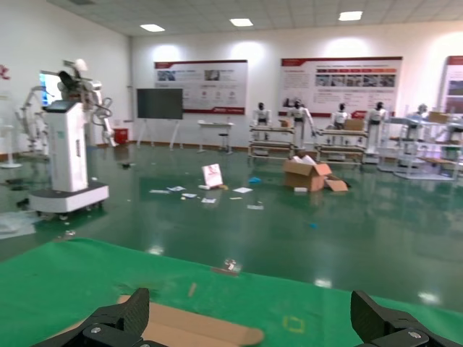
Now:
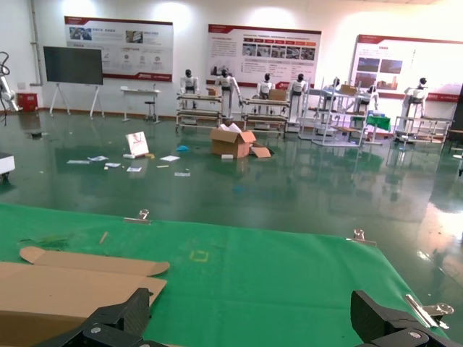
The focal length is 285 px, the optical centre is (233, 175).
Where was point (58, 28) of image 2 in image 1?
[148, 72]
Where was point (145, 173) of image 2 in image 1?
[219, 204]
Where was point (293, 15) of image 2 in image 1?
[370, 43]
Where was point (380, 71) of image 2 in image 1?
out of view
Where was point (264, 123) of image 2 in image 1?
[339, 154]
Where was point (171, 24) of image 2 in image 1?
[246, 61]
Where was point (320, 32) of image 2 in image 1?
[401, 58]
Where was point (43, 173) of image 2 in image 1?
[130, 202]
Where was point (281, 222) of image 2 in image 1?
[363, 266]
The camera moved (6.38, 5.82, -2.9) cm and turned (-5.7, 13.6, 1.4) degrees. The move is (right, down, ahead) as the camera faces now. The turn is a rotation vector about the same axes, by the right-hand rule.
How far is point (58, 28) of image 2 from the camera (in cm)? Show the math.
Match in image 1: (148, 72)
Lens distortion: small
With the camera's turn undone = (148, 72) rotated by (5.7, -13.6, -1.4) degrees = (57, 28)
Parallax in x = 57 - 58 = -1 px, too small to triangulate
Estimated depth ≈ 684.3 cm
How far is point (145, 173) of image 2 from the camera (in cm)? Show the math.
Match in image 1: (219, 204)
Lens distortion: small
With the camera's turn undone = (219, 204) rotated by (5.7, -13.6, -1.4) degrees = (150, 177)
Parallax in x = 150 - 145 = 5 px, too small to triangulate
Estimated depth ≈ 354.0 cm
